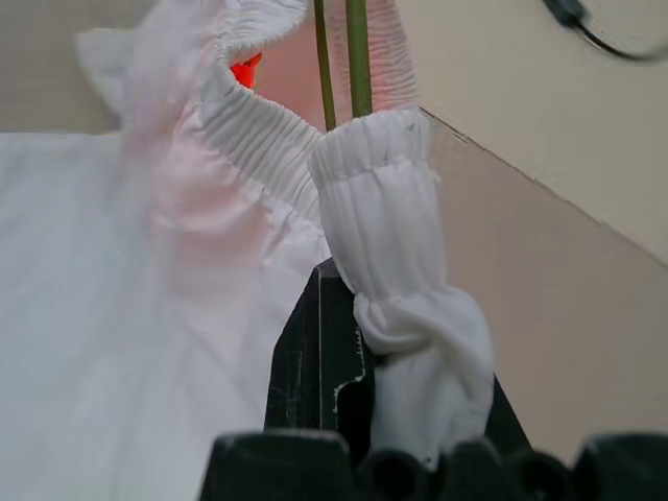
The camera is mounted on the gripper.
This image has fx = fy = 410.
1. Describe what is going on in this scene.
A black gripper is at the bottom of the view, with a gathered white piece of fabric in front of it and two thin green rods rising from the fabric's top. Behind it is more white fabric with a ruffled, elastic-looking edge and a pinkish tint, with a small bright red-orange patch showing inside the opening. The surfaces around it are beige and tan, and a black cable runs into the top right corner.
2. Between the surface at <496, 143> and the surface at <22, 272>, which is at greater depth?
The surface at <496, 143>
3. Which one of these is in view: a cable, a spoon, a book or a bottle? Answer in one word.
Cable
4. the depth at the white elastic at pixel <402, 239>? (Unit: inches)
2.5 inches
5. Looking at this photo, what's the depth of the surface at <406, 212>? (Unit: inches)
2.5 inches
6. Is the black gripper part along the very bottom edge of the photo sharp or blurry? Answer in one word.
Blurry
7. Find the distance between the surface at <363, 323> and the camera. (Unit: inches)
2.5 inches
